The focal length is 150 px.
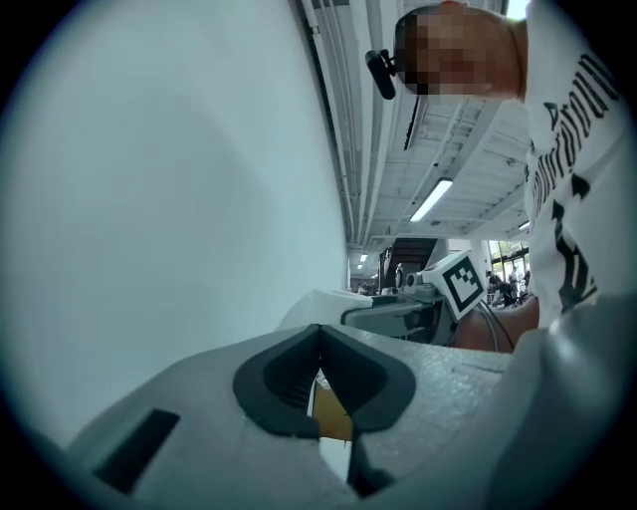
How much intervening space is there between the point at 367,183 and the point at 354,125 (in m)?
0.847

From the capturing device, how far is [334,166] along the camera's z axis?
4.933 ft

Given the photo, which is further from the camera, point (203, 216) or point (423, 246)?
point (423, 246)

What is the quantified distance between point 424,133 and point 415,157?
0.372 meters

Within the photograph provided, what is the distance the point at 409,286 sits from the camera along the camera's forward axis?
217 mm

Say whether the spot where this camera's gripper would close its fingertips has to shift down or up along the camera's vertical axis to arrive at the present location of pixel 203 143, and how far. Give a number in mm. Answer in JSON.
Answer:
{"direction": "up", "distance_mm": 210}

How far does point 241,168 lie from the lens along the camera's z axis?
244 mm

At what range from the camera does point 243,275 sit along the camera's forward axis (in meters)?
0.271

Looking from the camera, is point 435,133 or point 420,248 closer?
point 435,133

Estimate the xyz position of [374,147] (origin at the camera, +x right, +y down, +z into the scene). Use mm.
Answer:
(560, -1057, 1287)

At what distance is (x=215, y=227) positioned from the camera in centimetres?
20.3

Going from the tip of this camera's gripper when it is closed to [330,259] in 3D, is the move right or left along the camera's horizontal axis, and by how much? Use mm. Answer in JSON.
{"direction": "right", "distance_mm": 103}

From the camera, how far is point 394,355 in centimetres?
6.0

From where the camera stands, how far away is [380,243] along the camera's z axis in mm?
4093

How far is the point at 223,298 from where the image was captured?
0.220 m

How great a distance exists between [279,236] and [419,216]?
2.728 m

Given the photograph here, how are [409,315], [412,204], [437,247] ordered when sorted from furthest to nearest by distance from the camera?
[437,247]
[412,204]
[409,315]

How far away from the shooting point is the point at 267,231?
352mm

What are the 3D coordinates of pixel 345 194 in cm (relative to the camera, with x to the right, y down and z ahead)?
(35.4, -77.0, 190.9)

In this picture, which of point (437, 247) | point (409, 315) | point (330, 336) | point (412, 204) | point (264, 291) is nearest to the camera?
point (330, 336)

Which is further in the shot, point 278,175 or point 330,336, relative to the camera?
point 278,175

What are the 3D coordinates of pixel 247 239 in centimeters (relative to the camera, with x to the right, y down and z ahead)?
(-14.3, -2.6, 28.1)

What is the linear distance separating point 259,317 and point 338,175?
1828 millimetres

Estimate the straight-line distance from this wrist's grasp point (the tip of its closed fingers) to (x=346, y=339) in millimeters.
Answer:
28

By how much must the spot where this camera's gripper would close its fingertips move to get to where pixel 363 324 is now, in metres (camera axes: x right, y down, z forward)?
(0.041, 0.026, 0.044)

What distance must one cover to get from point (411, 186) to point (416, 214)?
0.482 metres

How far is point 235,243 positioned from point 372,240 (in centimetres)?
403.9
